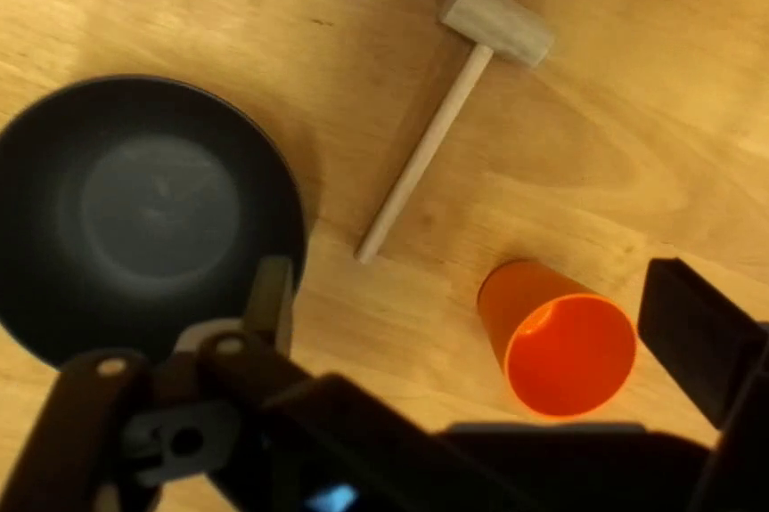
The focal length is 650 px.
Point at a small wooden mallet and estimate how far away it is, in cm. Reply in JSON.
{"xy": [506, 28], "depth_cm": 37.0}
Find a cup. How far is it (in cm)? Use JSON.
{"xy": [561, 331], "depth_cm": 42.4}
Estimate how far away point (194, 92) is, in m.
0.329
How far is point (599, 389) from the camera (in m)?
0.387
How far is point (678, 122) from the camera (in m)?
0.421
